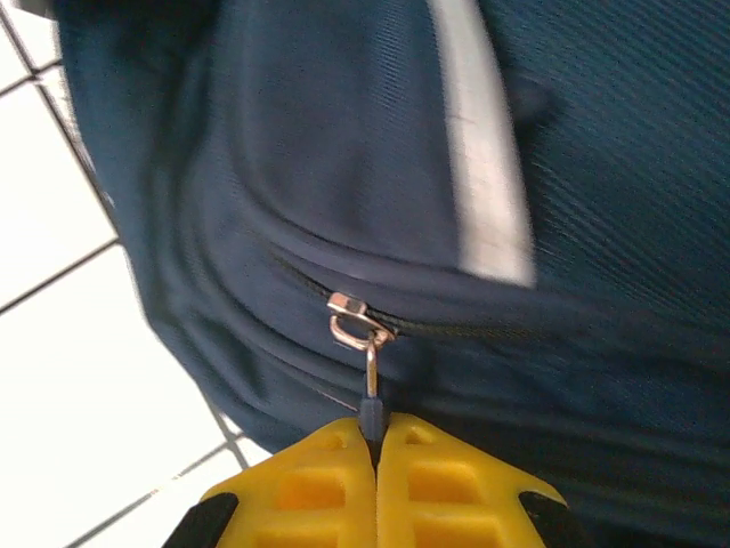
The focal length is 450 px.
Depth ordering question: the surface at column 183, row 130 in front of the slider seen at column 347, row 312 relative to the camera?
No.
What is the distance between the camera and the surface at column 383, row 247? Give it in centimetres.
8.1cm.
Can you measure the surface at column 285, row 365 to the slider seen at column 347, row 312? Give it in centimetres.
2.8cm.
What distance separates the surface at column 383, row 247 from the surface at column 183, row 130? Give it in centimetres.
8.4cm.
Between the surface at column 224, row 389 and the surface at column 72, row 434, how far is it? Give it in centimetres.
10.5cm.
